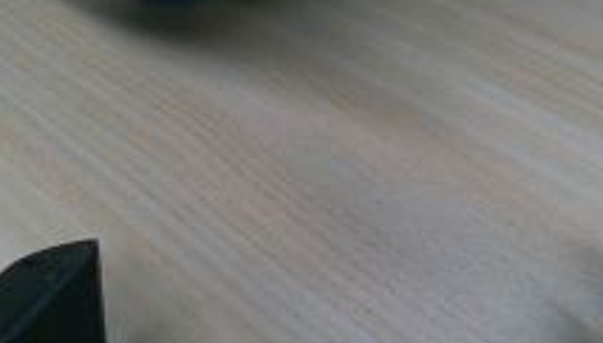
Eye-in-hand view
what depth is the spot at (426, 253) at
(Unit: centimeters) 11.3 cm
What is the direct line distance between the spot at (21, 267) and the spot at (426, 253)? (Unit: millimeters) 69 mm
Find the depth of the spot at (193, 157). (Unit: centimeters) 12.4 cm
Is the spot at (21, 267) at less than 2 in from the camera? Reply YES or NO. NO
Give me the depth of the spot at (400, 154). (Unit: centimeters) 12.5 cm
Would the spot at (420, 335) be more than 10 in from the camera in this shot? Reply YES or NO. NO
